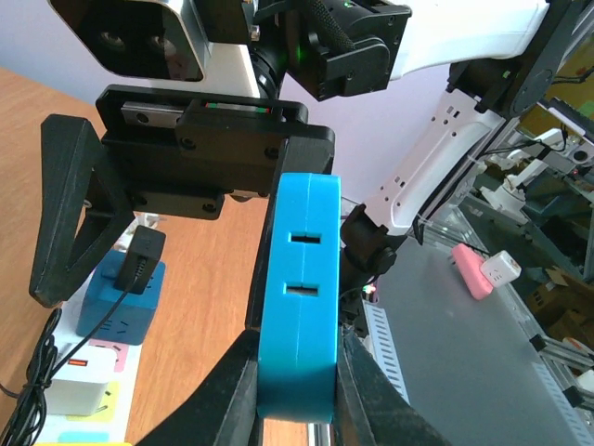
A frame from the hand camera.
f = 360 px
Question: I'd like the distance from the camera to the plug at (297, 306).
[A] 8 cm
[B] 38 cm
[C] 17 cm
Answer: A

Question: Length of the straight line joining pixel (353, 177) and the plug at (297, 306)?
[A] 149 cm
[B] 80 cm
[C] 277 cm
Answer: B

Question: Estimate how far from the lens pixel (555, 330) is.
[A] 166 cm
[B] 415 cm
[C] 263 cm
Answer: C

Question: From the camera, how far is pixel (464, 318)?
[A] 118 cm
[B] 71 cm
Answer: B

Question: Tell me the distance between the camera and pixel (125, 344).
[A] 17 cm
[B] 34 cm
[C] 24 cm
Answer: B

Question: Estimate the distance from the camera to pixel (353, 177).
[A] 49 cm
[B] 150 cm
[C] 85 cm
[D] 28 cm
Answer: C

Question: Give the depth of pixel (501, 368) relative to the camera.
[A] 35 cm
[B] 19 cm
[C] 64 cm
[D] 119 cm
Answer: C

Question: Which lies at a shorter distance from the camera: pixel (382, 43) or pixel (56, 413)?
[A] pixel (382, 43)
[B] pixel (56, 413)
Answer: A

